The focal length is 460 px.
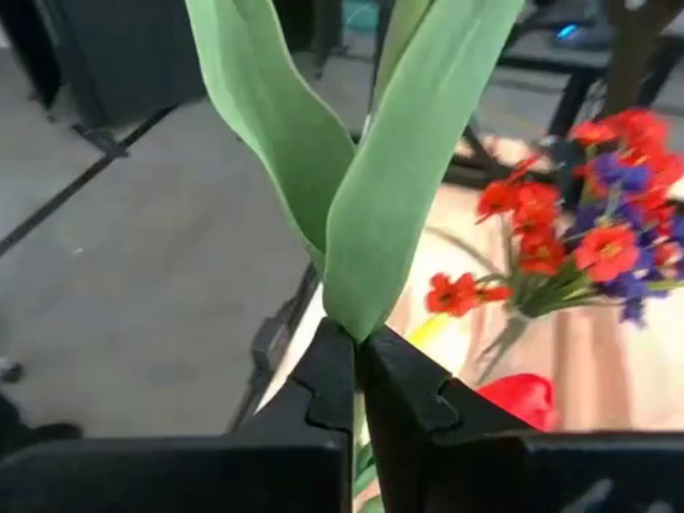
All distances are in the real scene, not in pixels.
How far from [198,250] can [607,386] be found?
1.53 metres

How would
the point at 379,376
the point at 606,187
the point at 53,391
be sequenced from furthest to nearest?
the point at 53,391
the point at 606,187
the point at 379,376

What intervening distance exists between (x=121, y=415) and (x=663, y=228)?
143.8 centimetres

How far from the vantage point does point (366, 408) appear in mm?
91

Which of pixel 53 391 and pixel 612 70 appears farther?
pixel 53 391

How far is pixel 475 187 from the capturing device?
2.623 ft

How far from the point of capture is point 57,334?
151.9 cm

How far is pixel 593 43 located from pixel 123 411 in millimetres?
1574

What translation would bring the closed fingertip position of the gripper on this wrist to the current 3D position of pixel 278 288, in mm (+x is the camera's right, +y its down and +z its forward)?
(-239, 99, 1572)

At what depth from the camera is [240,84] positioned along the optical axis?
0.10 m

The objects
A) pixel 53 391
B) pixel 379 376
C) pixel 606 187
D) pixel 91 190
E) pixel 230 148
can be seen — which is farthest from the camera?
pixel 230 148

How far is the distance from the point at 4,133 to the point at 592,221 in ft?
9.39

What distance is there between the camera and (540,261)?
1.168ft

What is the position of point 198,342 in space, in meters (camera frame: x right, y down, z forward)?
(-0.481, 0.289, 1.520)

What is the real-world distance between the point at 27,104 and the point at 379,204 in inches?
124.18

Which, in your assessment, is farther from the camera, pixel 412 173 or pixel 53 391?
pixel 53 391

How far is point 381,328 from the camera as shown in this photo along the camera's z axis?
0.10m

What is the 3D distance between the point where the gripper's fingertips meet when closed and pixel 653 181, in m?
0.32

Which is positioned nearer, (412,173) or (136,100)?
(412,173)

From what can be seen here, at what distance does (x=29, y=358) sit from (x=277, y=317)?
52.97 inches

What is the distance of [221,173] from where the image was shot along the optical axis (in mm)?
2138

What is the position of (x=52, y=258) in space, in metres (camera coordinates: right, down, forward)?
(-1.141, 0.008, 1.744)

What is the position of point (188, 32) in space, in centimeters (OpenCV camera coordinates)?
(-79.3, -116.0, 232.8)

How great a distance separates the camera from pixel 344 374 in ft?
0.25

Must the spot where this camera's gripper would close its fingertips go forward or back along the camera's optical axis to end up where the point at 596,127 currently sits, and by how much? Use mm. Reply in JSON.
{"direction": "forward", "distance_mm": 278}

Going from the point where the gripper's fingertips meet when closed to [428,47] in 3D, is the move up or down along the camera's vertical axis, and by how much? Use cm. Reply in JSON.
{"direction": "up", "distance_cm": 5.6}

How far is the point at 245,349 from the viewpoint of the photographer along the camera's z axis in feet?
4.94
